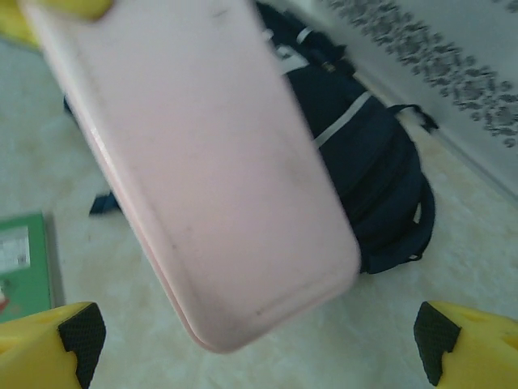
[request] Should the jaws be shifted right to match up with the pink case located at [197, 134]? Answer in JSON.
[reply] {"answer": false}
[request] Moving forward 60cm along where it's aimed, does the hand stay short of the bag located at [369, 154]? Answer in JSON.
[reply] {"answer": false}
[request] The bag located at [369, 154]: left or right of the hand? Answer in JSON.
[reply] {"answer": "right"}
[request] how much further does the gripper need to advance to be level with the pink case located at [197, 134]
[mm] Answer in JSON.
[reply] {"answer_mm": 64}
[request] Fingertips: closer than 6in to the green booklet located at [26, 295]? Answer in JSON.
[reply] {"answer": false}
